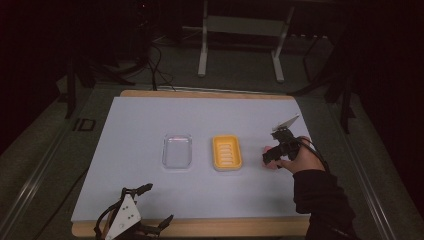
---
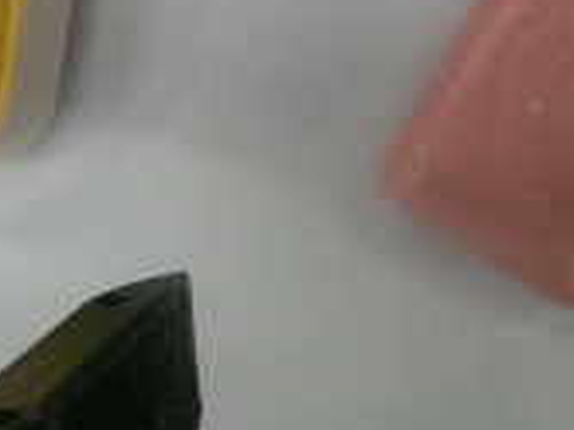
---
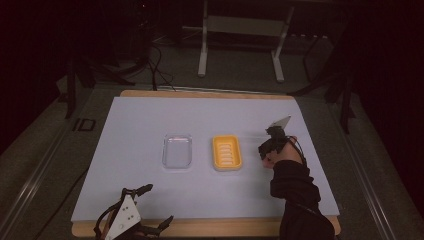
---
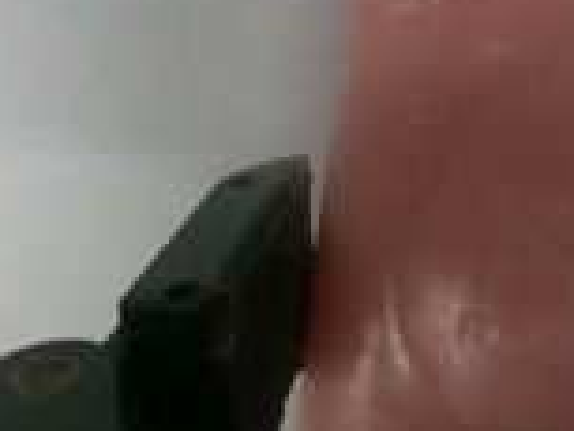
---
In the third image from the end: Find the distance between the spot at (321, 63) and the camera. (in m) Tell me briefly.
That's 0.182 m.
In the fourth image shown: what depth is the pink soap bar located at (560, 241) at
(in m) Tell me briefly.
Looks like 0.075 m.
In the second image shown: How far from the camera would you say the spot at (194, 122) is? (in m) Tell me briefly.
The depth is 0.188 m.
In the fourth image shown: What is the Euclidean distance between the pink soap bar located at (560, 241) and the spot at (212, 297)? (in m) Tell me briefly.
They're about 0.033 m apart.
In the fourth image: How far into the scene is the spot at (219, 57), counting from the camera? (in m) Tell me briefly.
The spot at (219, 57) sits about 0.119 m away.
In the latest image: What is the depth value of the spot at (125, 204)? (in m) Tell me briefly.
I'd say 0.127 m.
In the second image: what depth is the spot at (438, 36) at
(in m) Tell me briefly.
0.176 m.
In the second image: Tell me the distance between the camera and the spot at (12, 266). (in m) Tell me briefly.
It's about 0.198 m away.
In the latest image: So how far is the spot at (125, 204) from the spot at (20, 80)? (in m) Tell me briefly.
Approximately 0.023 m.
